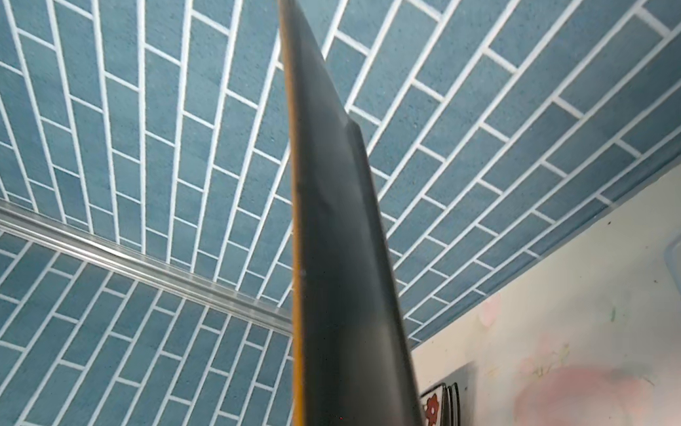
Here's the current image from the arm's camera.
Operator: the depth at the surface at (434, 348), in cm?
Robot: 73.1 cm
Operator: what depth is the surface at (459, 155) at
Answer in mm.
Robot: 503 mm
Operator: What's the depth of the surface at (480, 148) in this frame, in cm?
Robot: 48.7 cm
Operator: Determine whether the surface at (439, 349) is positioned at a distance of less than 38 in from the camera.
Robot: yes
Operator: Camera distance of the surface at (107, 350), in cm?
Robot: 77.8 cm
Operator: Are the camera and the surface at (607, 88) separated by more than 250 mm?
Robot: yes
